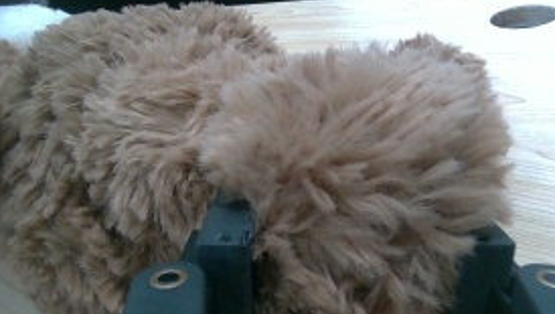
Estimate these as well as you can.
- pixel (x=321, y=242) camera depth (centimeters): 8
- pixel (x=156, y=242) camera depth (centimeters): 10
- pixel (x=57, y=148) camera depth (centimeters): 13
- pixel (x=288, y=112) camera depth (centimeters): 9
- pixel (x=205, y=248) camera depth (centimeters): 7
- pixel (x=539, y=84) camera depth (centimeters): 26
